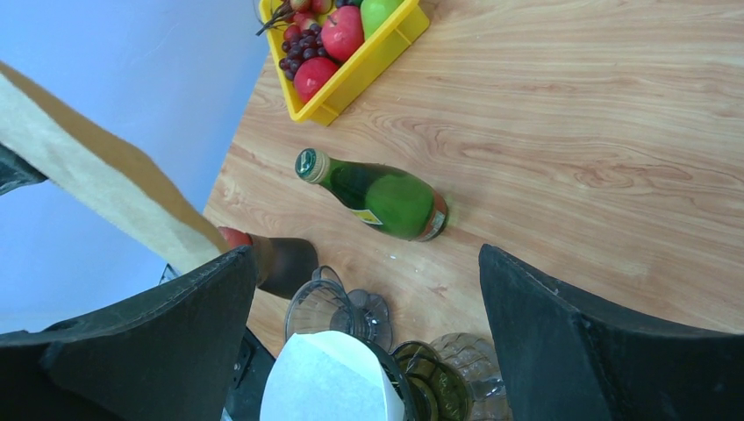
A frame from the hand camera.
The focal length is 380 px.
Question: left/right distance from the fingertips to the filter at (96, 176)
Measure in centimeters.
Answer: Just about 10.8 cm to the left.

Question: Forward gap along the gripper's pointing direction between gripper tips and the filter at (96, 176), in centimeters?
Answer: It's 2.8 cm.

